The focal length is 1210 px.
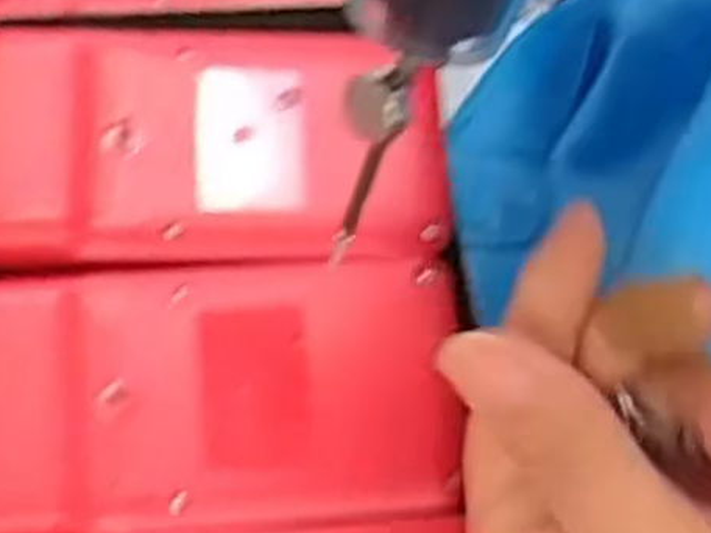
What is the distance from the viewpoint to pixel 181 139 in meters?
0.299

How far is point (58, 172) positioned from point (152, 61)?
0.038m

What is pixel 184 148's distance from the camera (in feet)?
0.979

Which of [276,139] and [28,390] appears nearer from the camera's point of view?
[28,390]

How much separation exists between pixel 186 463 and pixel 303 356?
0.037 metres

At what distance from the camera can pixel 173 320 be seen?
28.3cm

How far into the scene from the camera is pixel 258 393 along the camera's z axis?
27.9 centimetres

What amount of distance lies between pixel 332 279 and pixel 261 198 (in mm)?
27

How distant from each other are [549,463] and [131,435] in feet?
0.332

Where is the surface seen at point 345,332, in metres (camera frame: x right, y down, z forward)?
(-0.002, 0.016, 0.287)

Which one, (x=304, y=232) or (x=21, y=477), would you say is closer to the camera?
(x=21, y=477)

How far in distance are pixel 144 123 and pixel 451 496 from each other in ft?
0.387

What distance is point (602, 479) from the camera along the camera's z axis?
0.704ft

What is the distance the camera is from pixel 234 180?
0.978 feet

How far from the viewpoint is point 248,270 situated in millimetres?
290

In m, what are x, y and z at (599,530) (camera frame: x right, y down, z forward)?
(0.043, 0.047, 0.212)

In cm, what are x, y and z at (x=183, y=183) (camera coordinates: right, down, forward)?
(-4.2, -2.0, 29.6)

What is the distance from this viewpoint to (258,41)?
0.313m

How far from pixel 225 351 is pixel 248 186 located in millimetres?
43

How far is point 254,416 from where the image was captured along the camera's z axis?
0.278 m
